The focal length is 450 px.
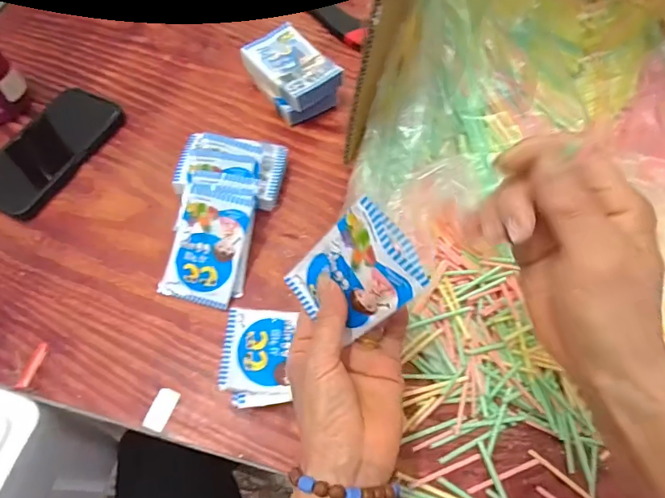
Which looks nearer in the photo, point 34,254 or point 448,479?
point 448,479

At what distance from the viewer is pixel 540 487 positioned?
1.169ft

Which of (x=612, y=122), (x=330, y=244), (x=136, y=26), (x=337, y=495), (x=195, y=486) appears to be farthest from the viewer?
(x=136, y=26)

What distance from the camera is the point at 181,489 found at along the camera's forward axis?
1.571 ft

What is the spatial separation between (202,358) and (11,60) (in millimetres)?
459

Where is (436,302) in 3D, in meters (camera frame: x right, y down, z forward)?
(0.097, 0.050, 0.422)

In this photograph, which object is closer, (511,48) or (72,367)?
(72,367)

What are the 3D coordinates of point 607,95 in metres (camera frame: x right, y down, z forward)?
(0.264, -0.148, 0.435)

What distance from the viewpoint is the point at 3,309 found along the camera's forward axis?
40.8 cm

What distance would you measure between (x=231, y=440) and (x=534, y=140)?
0.310 metres

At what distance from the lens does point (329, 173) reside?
49.8 centimetres

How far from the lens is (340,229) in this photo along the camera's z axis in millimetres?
281

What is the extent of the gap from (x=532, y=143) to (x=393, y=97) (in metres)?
0.231

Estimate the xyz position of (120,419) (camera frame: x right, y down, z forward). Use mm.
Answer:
(-173, 139, 369)

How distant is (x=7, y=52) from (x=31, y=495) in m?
0.507

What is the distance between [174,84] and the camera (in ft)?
1.839

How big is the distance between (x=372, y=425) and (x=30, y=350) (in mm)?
312

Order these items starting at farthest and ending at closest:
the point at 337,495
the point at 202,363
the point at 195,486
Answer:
the point at 195,486 > the point at 202,363 > the point at 337,495

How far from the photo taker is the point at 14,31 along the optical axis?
0.583m

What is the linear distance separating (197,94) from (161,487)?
17.55 inches

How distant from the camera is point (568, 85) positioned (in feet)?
1.385

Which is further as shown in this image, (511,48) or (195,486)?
(195,486)
